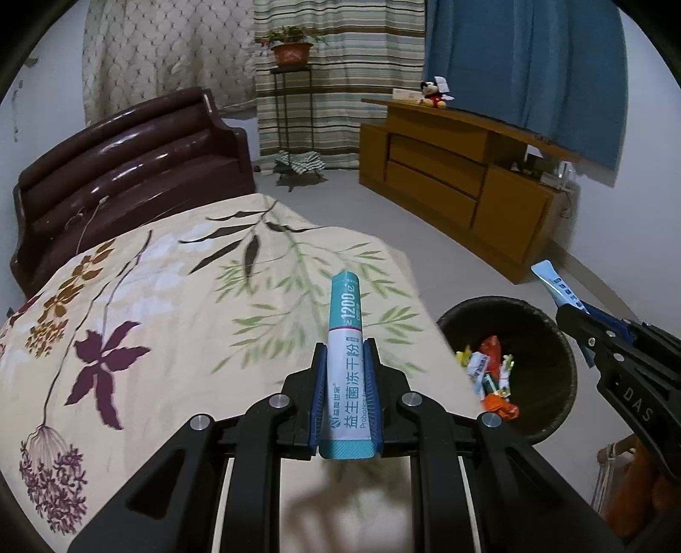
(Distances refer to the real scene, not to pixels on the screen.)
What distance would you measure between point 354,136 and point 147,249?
2.059 m

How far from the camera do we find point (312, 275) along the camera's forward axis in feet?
0.847

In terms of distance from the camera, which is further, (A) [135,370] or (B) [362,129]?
(B) [362,129]

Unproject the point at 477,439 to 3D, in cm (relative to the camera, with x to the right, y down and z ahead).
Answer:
(4.0, 4.6, 6.1)

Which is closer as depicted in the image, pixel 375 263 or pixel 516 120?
pixel 375 263

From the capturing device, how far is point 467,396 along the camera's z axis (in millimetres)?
164

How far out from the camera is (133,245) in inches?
13.40

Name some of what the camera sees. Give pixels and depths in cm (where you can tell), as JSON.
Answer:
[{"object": "dark brown sofa", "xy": [128, 171]}, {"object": "wooden cabinet", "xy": [459, 187], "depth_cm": 117.4}, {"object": "teal-and-white probiotic powder sachet", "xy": [344, 365], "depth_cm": 10.4}, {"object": "floral bedspread", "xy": [169, 305], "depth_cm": 22.6}]

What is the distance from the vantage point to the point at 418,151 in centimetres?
128.4

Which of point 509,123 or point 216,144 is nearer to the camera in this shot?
point 509,123

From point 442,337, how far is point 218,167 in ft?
5.759

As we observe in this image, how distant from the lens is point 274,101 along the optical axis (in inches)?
67.84

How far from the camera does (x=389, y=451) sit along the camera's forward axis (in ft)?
0.210

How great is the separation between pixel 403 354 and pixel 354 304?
0.087m

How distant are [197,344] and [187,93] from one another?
229.9cm

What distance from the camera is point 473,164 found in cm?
103.3

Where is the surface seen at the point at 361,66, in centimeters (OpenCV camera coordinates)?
(13.2, -171.1, 149.1)

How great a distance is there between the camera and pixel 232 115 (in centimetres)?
179.7
